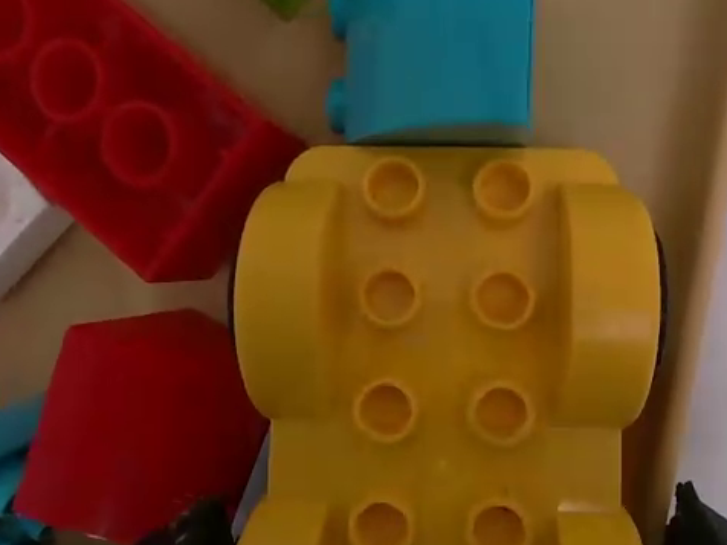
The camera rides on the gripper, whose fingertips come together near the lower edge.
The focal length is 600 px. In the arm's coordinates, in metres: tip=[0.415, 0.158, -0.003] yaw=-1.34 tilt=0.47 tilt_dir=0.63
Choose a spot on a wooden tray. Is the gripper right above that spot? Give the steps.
Wooden tray: pixel (648, 28)
Spot straight below the gripper: (445, 533)
Offset right in the picture ≈ 0.033 m
Offset up in the picture ≈ 0.083 m
Picture right, in the arm's axes = (cos(yaw), sin(yaw)) = (cos(-1.34), sin(-1.34)) = (0.229, -0.973)
Picture up, in the arm's axes = (-sin(yaw), cos(yaw)) = (0.973, 0.229)
Move = offset right * picture right + offset up * picture up = 0.033 * (0.229, -0.973) + 0.083 * (0.973, 0.229) = (0.088, -0.013) m
New position = tip + move = (0.415, 0.158) + (0.088, -0.013) = (0.503, 0.145) m
Distance to move = sqrt(0.088^2 + (-0.013)^2) = 0.089 m
Lined up (within 0.02 m)? 0.089 >= 0.02, so no
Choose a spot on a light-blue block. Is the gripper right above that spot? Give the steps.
Light-blue block: pixel (434, 20)
Spot straight below the gripper: (445, 533)
Offset right in the picture ≈ 0.001 m
Offset up in the picture ≈ 0.075 m
Picture right, in the arm's axes = (cos(yaw), sin(yaw)) = (cos(-1.34), sin(-1.34)) = (0.229, -0.973)
Picture up, in the arm's axes = (-sin(yaw), cos(yaw)) = (0.973, 0.229)
Move = offset right * picture right + offset up * picture up = 0.001 * (0.229, -0.973) + 0.075 * (0.973, 0.229) = (0.073, 0.016) m
New position = tip + move = (0.415, 0.158) + (0.073, 0.016) = (0.488, 0.174) m
Distance to move = sqrt(0.073^2 + 0.016^2) = 0.075 m
Lined up (within 0.02 m)? 0.075 >= 0.02, so no
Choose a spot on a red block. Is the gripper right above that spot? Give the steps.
Red block: pixel (95, 104)
Spot straight below the gripper: (445, 533)
Offset right in the picture ≈ -0.053 m
Offset up in the picture ≈ 0.068 m
Picture right, in the arm's axes = (cos(yaw), sin(yaw)) = (cos(-1.34), sin(-1.34)) = (0.229, -0.973)
Picture up, in the arm's axes = (-sin(yaw), cos(yaw)) = (0.973, 0.229)
Move = offset right * picture right + offset up * picture up = -0.053 * (0.229, -0.973) + 0.068 * (0.973, 0.229) = (0.054, 0.067) m
New position = tip + move = (0.415, 0.158) + (0.054, 0.067) = (0.469, 0.225) m
Distance to move = sqrt(0.054^2 + 0.067^2) = 0.086 m
Lined up (within 0.02 m)? 0.086 >= 0.02, so no
